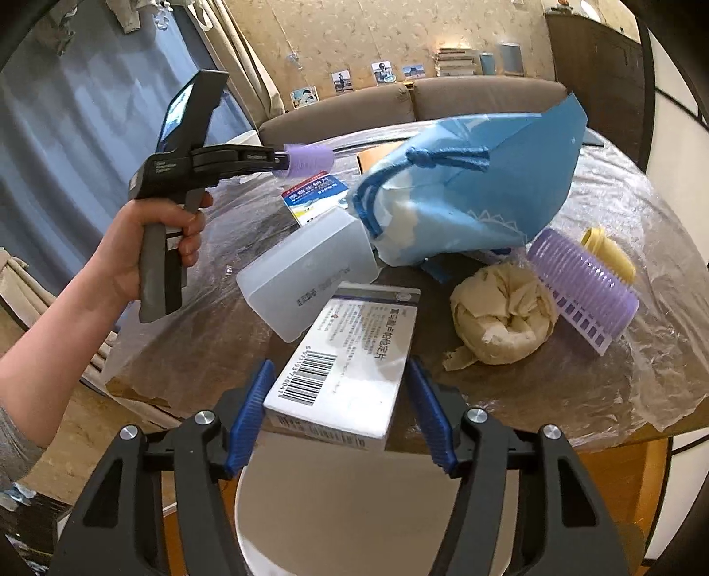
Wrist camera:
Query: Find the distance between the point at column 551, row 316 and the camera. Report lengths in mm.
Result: 111 mm
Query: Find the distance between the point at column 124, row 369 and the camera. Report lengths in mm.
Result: 232 mm
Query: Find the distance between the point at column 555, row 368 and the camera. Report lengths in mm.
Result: 111 mm
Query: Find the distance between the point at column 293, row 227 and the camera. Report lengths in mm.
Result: 269 mm
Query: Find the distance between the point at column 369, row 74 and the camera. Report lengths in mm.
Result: 1217 mm
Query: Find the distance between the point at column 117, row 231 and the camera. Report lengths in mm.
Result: 146 mm
